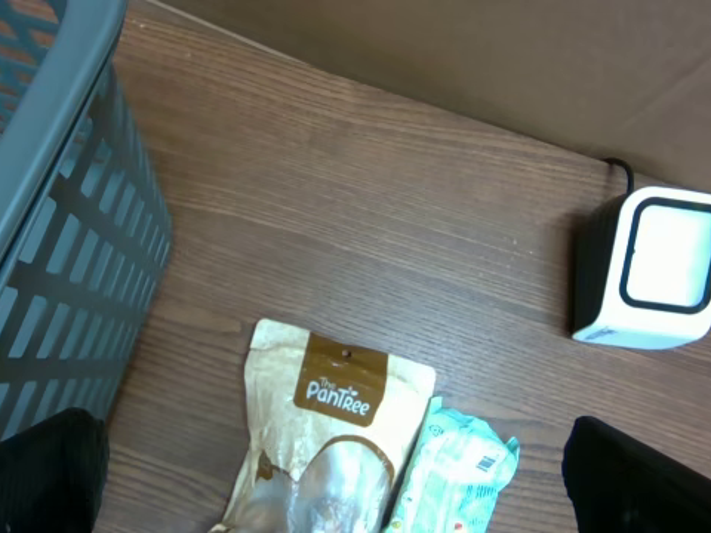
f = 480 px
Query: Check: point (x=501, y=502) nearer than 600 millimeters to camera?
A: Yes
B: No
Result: A
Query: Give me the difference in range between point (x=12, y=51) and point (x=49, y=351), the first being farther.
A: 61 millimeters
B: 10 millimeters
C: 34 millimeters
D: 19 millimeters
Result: A
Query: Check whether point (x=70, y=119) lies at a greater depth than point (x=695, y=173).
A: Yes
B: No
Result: B
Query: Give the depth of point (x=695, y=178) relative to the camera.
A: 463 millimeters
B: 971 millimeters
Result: A
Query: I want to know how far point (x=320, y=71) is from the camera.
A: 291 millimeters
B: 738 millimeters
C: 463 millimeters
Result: C
